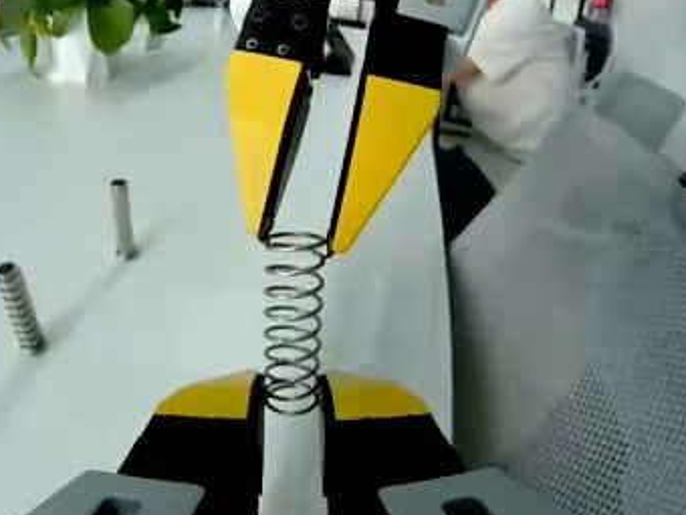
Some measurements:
Prompt: Quick one: the bare pin at (124, 217) nearer the lens than the spot at (186, 29)? Answer yes or no.
Response: Yes.

Prompt: What's the camera's distance to the spot at (122, 211) in inches?
Response: 9.8

Prompt: What's the spatial distance between the spot at (186, 29) and the bare pin at (124, 217) in inches?
Response: 43.7

